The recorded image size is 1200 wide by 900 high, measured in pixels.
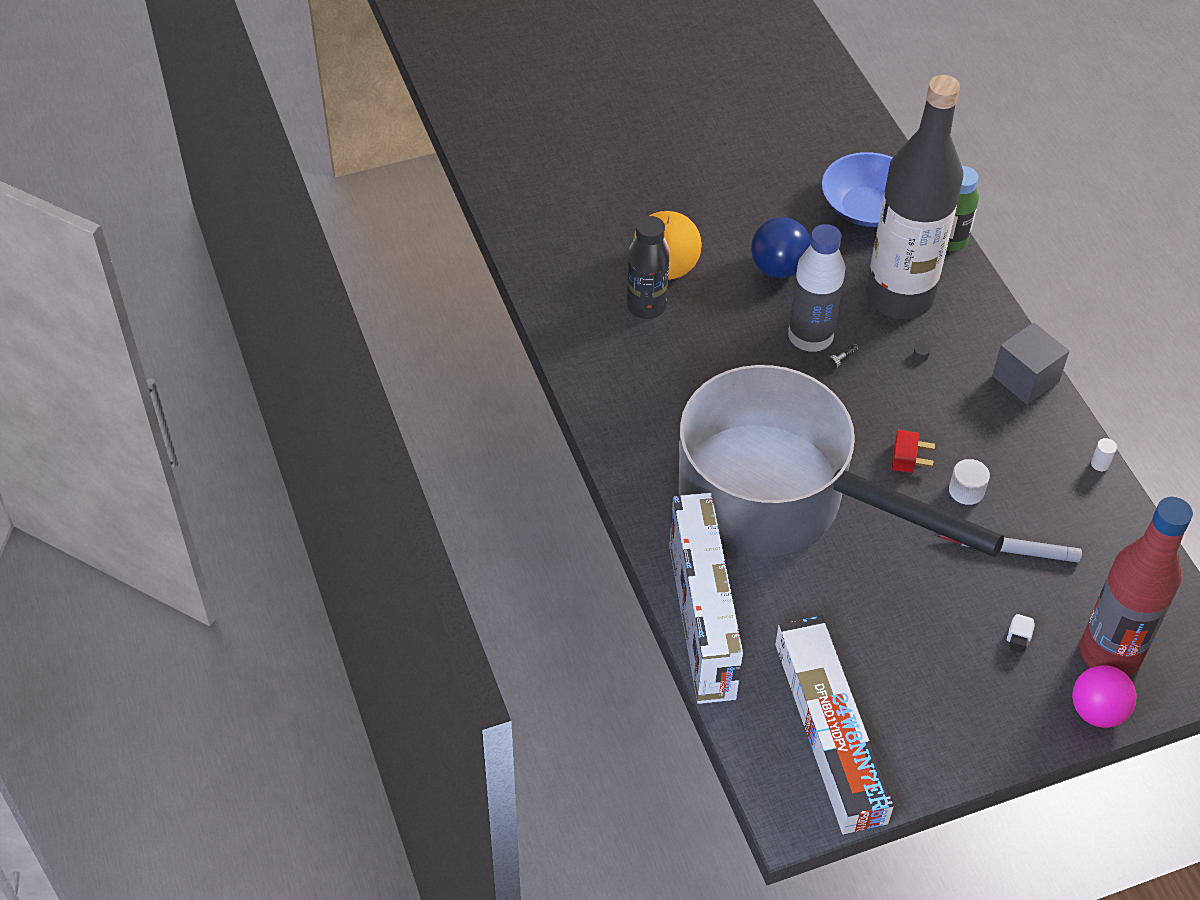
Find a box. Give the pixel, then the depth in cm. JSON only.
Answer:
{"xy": [705, 599], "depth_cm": 167.3}

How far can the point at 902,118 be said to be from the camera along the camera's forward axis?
318.7cm

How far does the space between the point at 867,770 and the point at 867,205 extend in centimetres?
74.0

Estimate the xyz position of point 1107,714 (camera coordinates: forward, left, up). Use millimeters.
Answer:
(1659, -460, -240)

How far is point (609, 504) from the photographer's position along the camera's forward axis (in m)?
1.843

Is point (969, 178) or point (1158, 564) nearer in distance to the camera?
point (1158, 564)

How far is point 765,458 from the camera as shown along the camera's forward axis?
1875mm

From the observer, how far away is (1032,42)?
3313mm

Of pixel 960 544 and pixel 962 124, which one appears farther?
pixel 962 124

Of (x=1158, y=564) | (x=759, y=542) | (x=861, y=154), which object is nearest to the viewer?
(x=1158, y=564)

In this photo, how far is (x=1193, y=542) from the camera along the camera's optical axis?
8.698 feet

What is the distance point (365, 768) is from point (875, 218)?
3.226 ft

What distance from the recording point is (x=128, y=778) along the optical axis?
240.2 centimetres

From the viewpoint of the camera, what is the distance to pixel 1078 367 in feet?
9.347

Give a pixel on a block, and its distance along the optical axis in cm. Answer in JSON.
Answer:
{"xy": [1030, 363], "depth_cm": 189.6}

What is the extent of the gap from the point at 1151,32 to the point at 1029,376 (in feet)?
5.528

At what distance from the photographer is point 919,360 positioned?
1960mm

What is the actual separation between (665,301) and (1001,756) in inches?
24.34

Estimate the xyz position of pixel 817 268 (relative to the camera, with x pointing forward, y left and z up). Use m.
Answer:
(1.875, -0.223, 0.186)
